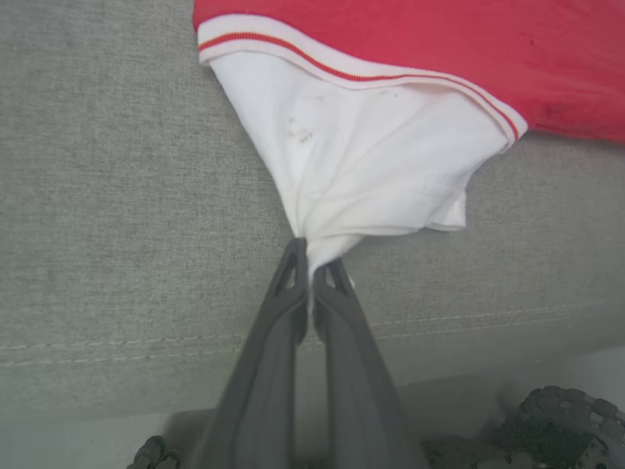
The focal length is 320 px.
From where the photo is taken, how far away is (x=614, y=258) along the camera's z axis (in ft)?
0.644

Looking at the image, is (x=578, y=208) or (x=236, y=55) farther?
(x=578, y=208)

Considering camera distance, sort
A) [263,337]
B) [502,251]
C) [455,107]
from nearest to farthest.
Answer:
[263,337] → [455,107] → [502,251]

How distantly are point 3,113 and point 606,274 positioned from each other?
333mm

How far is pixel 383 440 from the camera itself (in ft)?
0.172

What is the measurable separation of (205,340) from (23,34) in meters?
0.156

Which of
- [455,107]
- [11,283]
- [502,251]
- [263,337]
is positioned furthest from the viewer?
[502,251]

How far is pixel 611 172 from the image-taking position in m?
0.198

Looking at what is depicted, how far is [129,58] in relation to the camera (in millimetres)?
140

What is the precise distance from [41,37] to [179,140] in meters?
0.078

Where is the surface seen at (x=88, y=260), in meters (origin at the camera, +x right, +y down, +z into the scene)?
(-0.088, 0.010, 0.126)

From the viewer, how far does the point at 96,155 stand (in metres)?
0.130

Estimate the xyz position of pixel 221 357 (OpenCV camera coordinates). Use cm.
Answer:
(-3.9, 5.3, 14.1)

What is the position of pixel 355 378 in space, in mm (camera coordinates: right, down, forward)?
(8, 28, 62)

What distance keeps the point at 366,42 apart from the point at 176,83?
89mm

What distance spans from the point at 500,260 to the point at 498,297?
2.0 centimetres

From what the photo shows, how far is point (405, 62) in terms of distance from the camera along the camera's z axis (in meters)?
0.145

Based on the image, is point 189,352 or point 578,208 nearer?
point 189,352

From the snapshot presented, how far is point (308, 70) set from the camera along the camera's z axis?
5.18 inches

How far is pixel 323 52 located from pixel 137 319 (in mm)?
137

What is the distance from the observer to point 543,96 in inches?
6.19

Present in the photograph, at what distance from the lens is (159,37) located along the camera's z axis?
0.145 m
